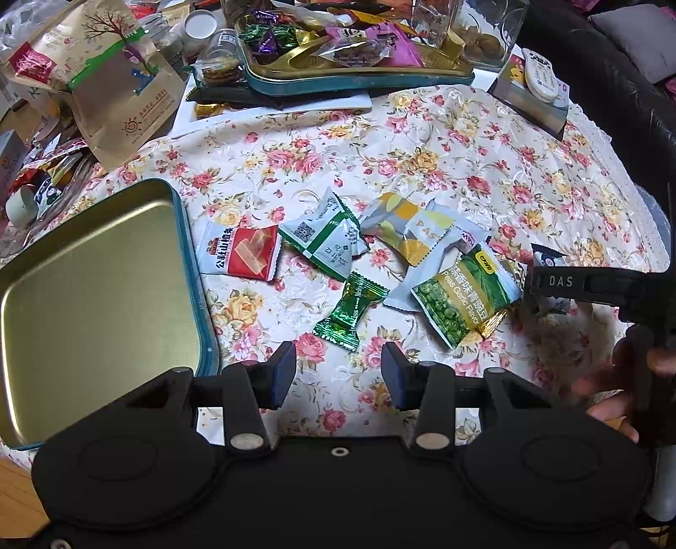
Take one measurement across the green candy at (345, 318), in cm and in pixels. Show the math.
True size ≈ 5.4 cm
Edge pixels: (332, 342), (369, 278)
Size in the image = √((369 - 332)² + (342 - 278)²) = 74 px
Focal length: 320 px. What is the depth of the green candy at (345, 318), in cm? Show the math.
Depth = focal length · true size / size in the image = 320 · 5.4 / 74 = 23.4 cm
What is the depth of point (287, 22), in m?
0.289
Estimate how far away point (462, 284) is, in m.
0.205
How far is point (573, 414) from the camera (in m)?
0.058
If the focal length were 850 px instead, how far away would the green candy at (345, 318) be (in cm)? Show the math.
Depth = focal length · true size / size in the image = 850 · 5.4 / 74 = 62.0 cm
